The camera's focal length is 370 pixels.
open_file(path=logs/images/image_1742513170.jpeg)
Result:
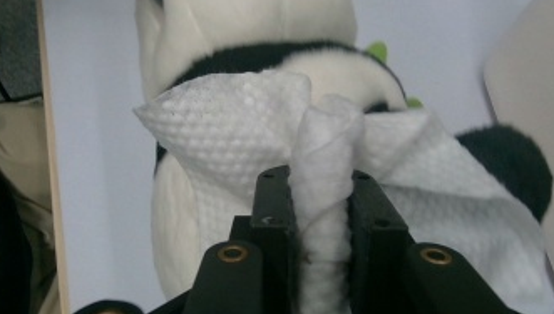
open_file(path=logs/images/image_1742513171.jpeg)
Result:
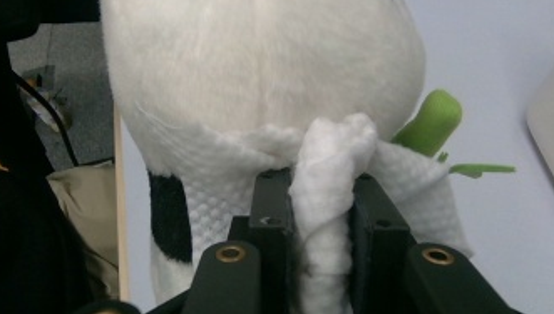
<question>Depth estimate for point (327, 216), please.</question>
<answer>8.4cm</answer>
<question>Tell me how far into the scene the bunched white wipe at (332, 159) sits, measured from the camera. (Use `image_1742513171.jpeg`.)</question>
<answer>8.9cm</answer>
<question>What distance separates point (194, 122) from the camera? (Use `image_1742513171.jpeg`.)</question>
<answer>9.8cm</answer>
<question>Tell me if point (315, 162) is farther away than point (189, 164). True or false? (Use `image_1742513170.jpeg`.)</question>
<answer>false</answer>
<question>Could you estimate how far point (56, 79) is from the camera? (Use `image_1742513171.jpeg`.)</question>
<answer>137.7cm</answer>
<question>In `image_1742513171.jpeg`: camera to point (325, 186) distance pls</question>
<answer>8.7cm</answer>
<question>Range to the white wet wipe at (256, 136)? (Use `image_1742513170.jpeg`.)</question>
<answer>11.9cm</answer>
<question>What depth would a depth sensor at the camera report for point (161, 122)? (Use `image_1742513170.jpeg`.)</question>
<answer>12.7cm</answer>
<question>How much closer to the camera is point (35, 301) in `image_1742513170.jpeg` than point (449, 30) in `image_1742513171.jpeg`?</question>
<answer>6.4cm</answer>
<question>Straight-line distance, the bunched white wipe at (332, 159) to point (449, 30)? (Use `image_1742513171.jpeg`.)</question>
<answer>36.6cm</answer>
